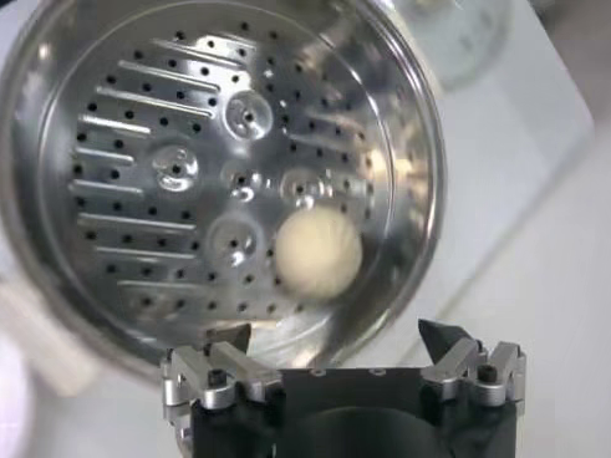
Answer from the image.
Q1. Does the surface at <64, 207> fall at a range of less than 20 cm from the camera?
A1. no

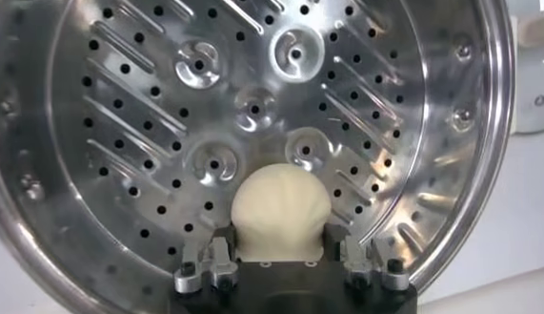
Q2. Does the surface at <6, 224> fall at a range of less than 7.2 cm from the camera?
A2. no

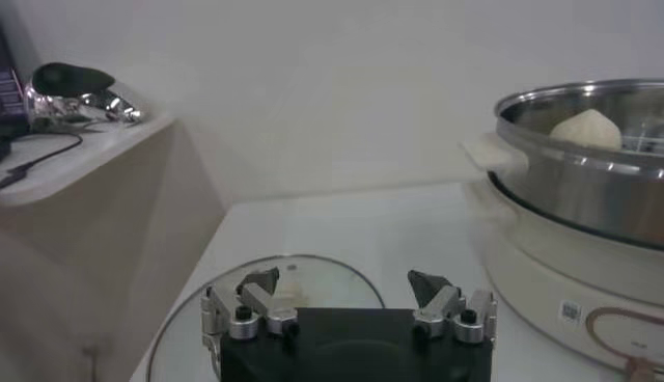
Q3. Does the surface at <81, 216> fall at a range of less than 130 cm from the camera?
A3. yes

